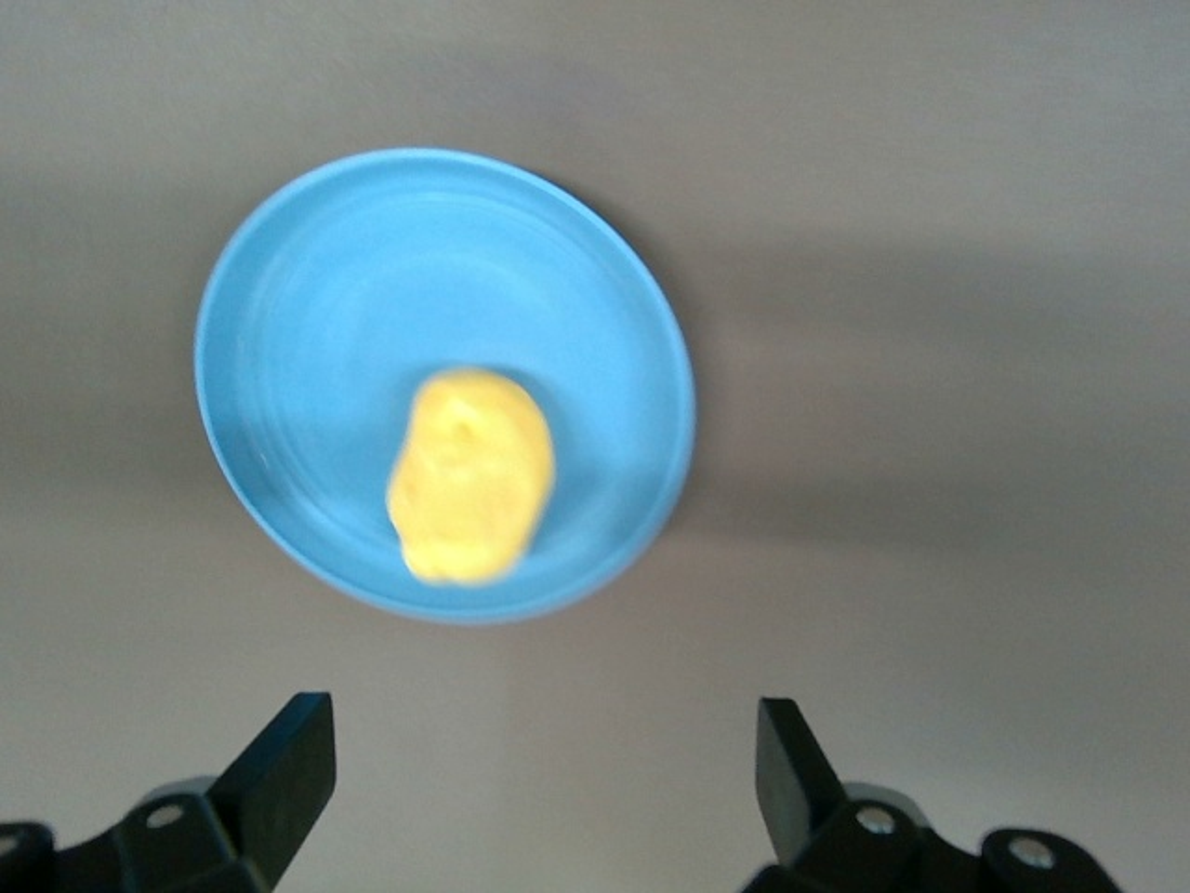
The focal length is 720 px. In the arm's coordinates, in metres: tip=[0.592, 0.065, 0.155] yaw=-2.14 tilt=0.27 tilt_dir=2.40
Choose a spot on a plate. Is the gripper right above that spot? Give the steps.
Plate: pixel (395, 268)
Going straight down, the gripper lands at: (586, 459)
Offset right in the image ≈ -0.073 m
Offset up in the image ≈ 0.078 m
Image right, in the arm's axes = (cos(yaw), sin(yaw)) = (cos(-2.14), sin(-2.14)) = (-0.539, -0.842)
Image up, in the arm's axes = (-sin(yaw), cos(yaw)) = (0.842, -0.539)
Move = offset right * image right + offset up * image up = -0.073 * (-0.539, -0.842) + 0.078 * (0.842, -0.539) = (0.105, 0.019) m
New position = tip + move = (0.592, 0.065) + (0.105, 0.019) = (0.697, 0.084) m
Length of the move = sqrt(0.105^2 + 0.019^2) = 0.107 m
Lined up (within 0.02 m)? 0.107 >= 0.02, so no
